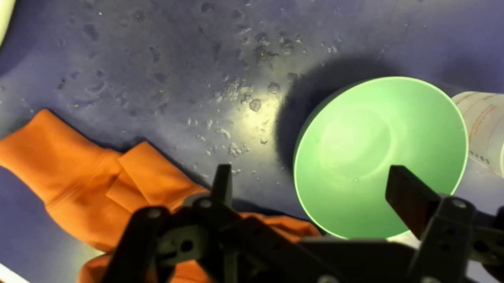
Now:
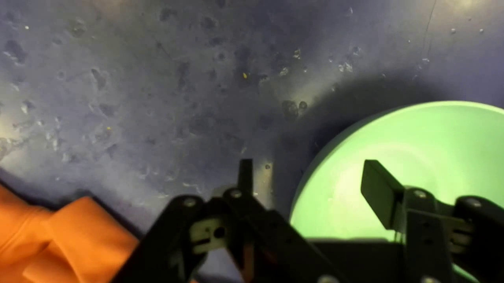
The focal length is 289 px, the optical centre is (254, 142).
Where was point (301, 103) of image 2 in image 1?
[301, 74]
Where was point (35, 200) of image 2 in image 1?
[103, 144]
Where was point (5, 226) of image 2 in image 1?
[89, 162]
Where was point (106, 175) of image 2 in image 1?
[158, 126]
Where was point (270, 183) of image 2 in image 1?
[277, 132]
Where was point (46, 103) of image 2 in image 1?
[113, 71]
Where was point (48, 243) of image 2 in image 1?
[117, 175]
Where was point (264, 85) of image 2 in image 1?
[275, 61]
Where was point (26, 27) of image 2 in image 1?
[100, 13]
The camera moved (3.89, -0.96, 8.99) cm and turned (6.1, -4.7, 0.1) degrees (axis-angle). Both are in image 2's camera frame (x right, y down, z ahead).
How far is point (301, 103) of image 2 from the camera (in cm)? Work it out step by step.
Same point in image 1: (301, 74)
Lens distortion: small
Corrected for the turn = (301, 74) rotated by (-6.1, 4.7, -0.1) degrees = (324, 105)
Disparity in x = 324 - 301 = 23 px
Pixels from centre = 324 - 254 = 70 px
Depth = (focal length × move right - pixels from centre × move ahead) / disparity = (289 × 3.89 - 70 × 8.99) / 23 = (1124.21 - 629.3) / 23 = 494.91 / 23 = 21.5 cm
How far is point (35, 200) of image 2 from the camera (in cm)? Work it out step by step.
Same point in image 1: (103, 144)
Lens distortion: small
Corrected for the turn = (103, 144) rotated by (-6.1, 4.7, -0.1) degrees = (131, 174)
Disparity in x = 131 - 35 = 96 px
Pixels from centre = 131 - 254 = -123 px
Depth = (focal length × move right - pixels from centre × move ahead) / disparity = (289 × 3.89 - (-123) × 8.99) / 96 = (1124.21 - (-1105.77)) / 96 = 2229.98 / 96 = 23.2 cm
